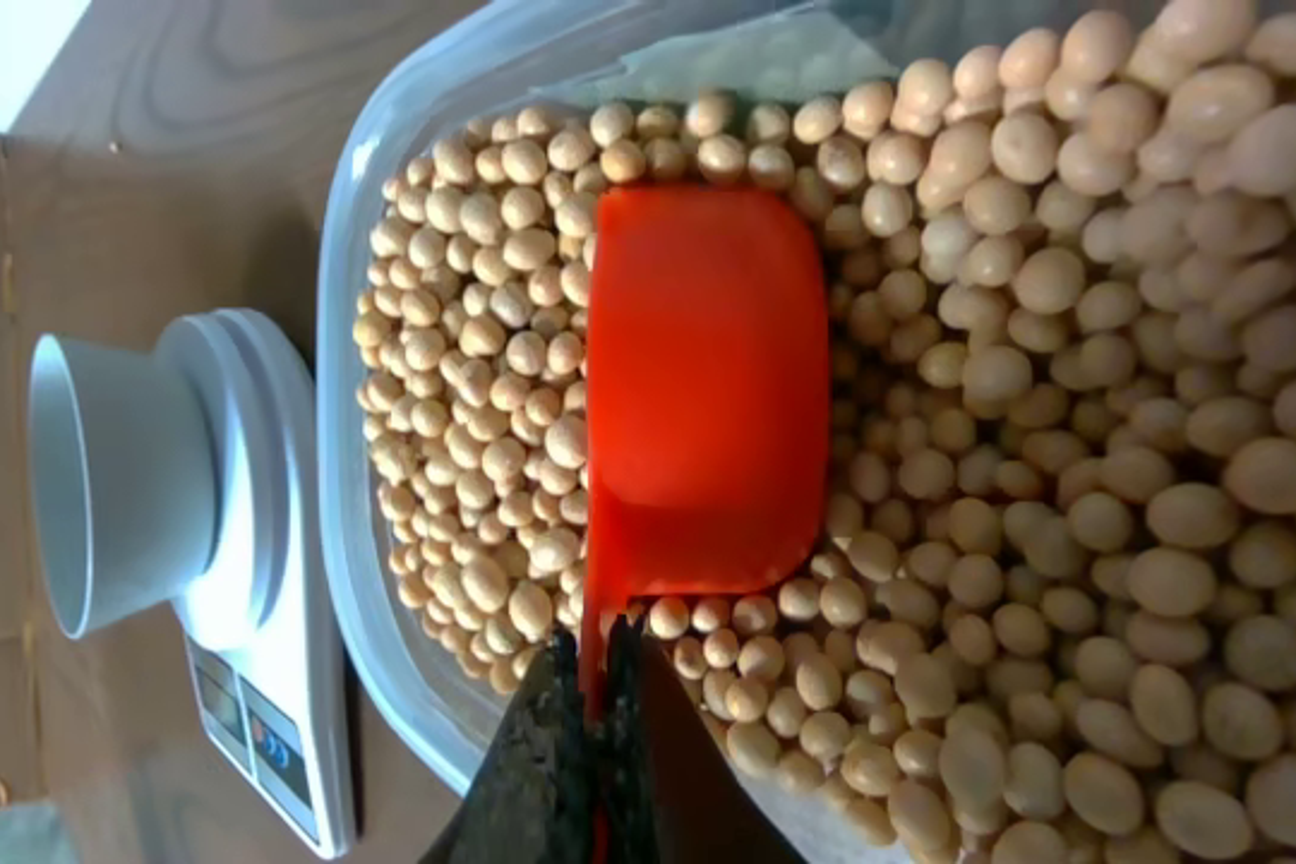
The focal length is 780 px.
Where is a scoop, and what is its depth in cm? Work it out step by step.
Pixel: (709, 308)
Edges: (590, 444), (827, 448)
Span in the image = sqrt((827 - 590)**2 + (448 - 444)**2) = 237 px
True span ~ 2.9 cm
Distance from the camera = focal length * true span / span in the image = 780 * 2.9 / 237 = 9.5 cm
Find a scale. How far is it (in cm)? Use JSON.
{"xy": [250, 603], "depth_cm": 29.9}
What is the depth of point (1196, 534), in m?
0.073
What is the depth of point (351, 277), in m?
0.141
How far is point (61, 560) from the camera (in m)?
0.340
